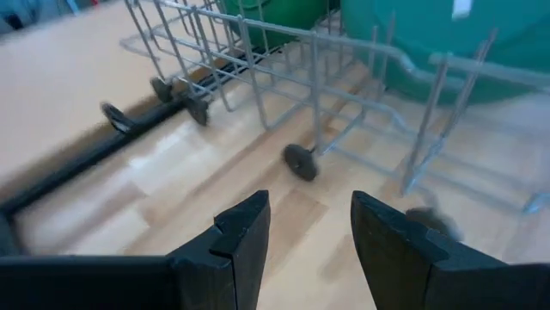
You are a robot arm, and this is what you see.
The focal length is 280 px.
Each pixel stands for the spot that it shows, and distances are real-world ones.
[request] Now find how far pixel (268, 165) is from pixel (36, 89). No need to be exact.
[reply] 55cm
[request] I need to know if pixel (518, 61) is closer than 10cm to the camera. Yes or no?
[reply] No
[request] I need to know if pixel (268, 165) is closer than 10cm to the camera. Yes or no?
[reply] No
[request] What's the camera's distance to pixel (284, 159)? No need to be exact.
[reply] 30cm
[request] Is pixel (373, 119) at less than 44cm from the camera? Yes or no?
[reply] Yes
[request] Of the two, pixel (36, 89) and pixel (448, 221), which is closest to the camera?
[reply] Pixel (448, 221)
